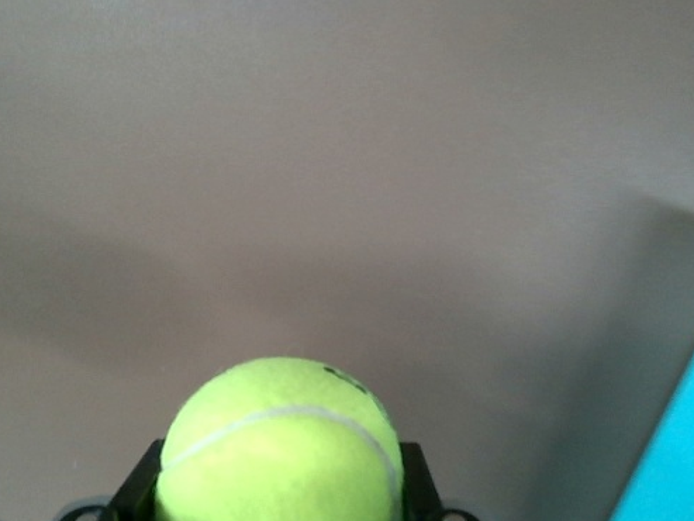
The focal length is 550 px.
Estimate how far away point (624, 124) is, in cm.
26.6
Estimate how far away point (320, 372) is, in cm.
14.5
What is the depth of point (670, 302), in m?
0.287
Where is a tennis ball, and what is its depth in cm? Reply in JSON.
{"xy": [280, 485], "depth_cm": 11.8}
